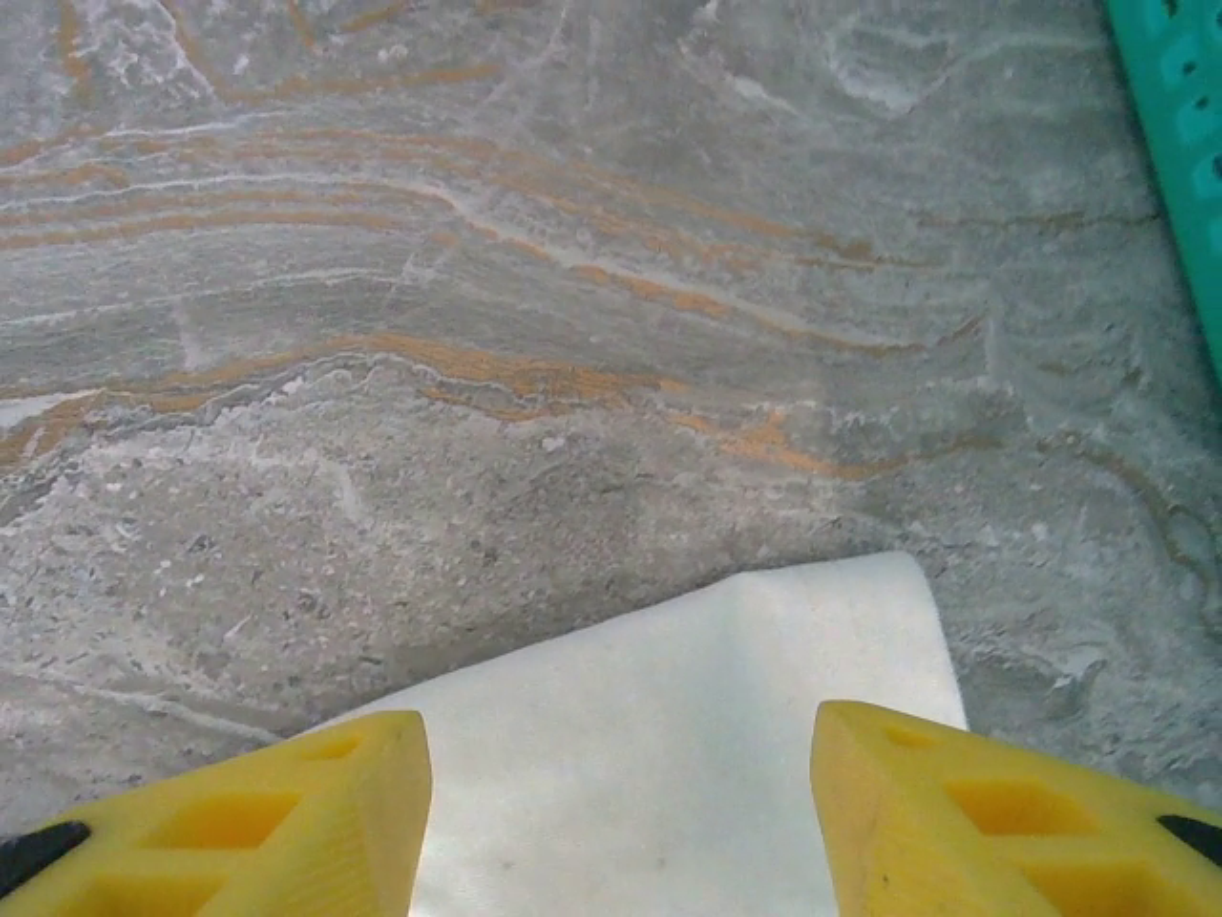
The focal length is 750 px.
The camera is 5.6 inches above the counter.
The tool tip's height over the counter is 1.8 inches.
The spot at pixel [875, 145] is 0.0 inches above the counter.
